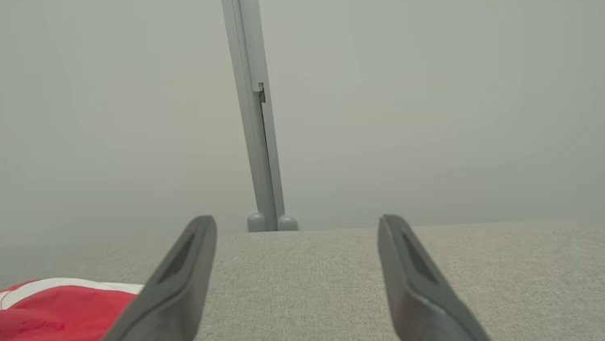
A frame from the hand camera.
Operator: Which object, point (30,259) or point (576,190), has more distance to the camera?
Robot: Point (576,190)
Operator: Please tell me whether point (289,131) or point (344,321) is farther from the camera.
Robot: Point (289,131)
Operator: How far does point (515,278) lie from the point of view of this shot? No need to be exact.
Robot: About 37 cm
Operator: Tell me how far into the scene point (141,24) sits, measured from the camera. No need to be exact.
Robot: About 71 cm
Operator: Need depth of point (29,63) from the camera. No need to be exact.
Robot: About 75 cm
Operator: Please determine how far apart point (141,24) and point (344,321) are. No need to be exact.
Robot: About 63 cm
